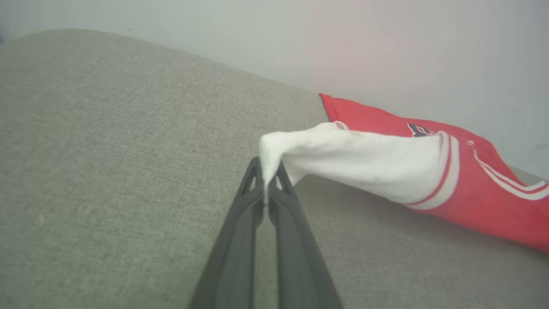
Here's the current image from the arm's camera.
Q1. How far is the pale wall at (257, 42) from where the picture was taken? Answer in cm. Reply in plain English.
A1. Roughly 42.5cm.

Q2. Distance of point (254, 82) from the lens? Answer in cm. Reply in plain English.
A2. Approximately 28.0cm.

Q3. distance from camera to point (120, 230)? Answer in cm. Reply in plain English.
A3. Its depth is about 11.3cm.

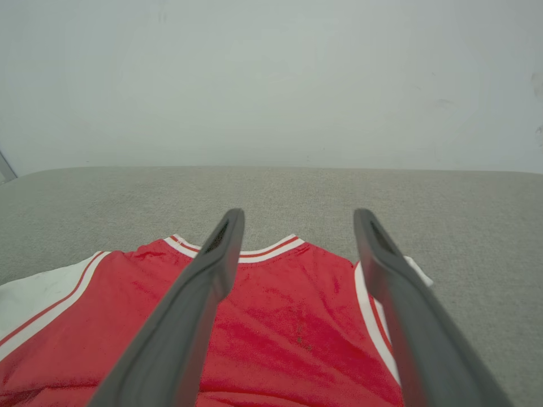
Q4. How far is point (3, 80) from where the picture was taken? Answer in cm. Reply in plain English.
A4. Roughly 73.6cm.

Q5. Distance of point (56, 330) from the lens? Answer in cm. Reply in plain English.
A5. Approximately 23.5cm.

Q6. distance from camera to point (173, 228)? Answer in cm. Reply in plain English.
A6. Its depth is about 35.6cm.

